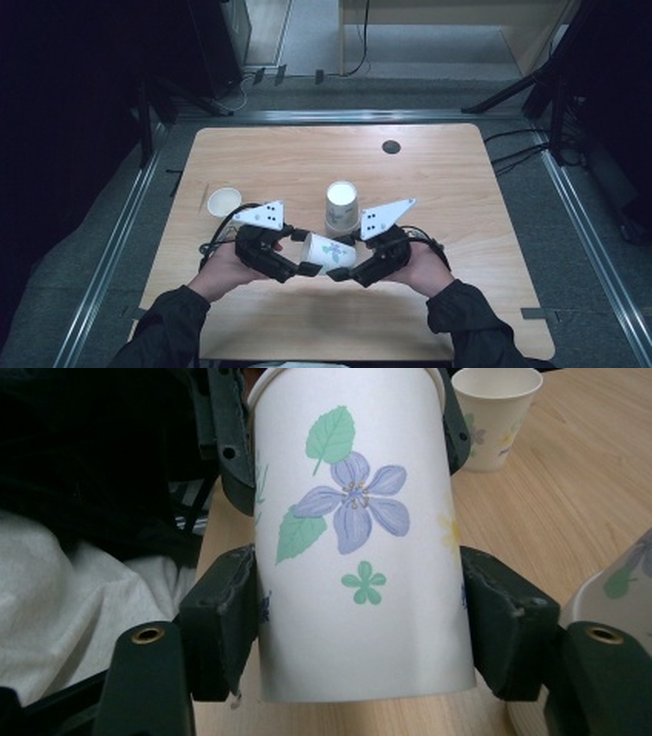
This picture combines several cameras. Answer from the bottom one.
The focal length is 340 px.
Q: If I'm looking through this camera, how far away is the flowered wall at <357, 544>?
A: 73 mm or so.
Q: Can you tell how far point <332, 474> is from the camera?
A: That's 76 mm.
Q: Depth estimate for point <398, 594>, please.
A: That's 71 mm.
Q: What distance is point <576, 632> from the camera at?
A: Around 61 mm.
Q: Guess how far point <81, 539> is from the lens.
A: Close to 298 mm.
